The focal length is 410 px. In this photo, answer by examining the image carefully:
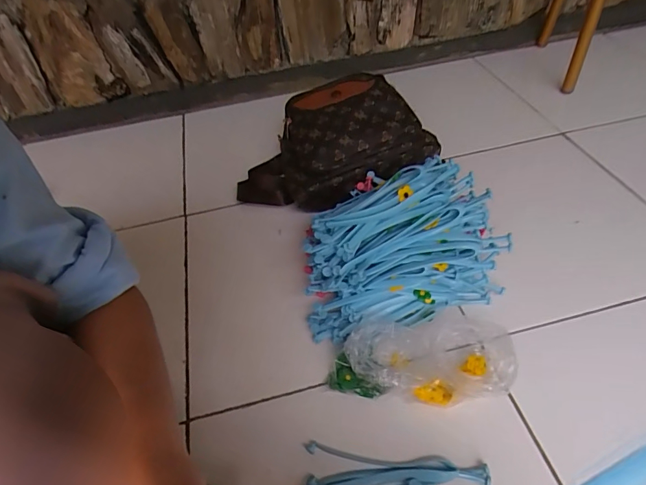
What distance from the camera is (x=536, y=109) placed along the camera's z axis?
1023mm

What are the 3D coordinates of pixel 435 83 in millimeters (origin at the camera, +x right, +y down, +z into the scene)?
(302, -425, 1099)

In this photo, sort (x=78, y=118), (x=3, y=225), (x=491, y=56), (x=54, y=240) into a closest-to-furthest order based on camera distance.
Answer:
(x=3, y=225) < (x=54, y=240) < (x=78, y=118) < (x=491, y=56)

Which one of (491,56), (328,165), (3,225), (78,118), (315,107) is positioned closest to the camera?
(3,225)

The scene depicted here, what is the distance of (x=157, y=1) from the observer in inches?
33.44

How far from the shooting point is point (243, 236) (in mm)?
746

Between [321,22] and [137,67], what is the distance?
430 millimetres

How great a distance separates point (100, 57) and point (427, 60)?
77.1cm

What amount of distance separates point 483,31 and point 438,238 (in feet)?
2.582

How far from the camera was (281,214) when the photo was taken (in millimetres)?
741

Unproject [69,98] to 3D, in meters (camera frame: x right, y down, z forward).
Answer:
(-0.565, -0.320, 0.915)

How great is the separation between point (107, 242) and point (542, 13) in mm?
1198

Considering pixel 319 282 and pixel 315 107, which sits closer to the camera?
pixel 319 282

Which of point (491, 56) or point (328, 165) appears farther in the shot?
point (491, 56)

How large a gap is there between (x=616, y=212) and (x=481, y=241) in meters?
0.413

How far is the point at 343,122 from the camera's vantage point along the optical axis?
681 mm

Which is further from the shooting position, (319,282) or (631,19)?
(631,19)

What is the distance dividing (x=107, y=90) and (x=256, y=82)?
1.098ft

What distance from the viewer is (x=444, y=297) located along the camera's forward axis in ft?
1.800

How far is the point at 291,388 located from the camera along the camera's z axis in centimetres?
54.1

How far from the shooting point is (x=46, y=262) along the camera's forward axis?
244 mm

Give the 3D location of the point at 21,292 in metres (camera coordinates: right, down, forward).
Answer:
(-0.162, 0.027, 0.221)

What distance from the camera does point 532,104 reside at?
41.26 inches
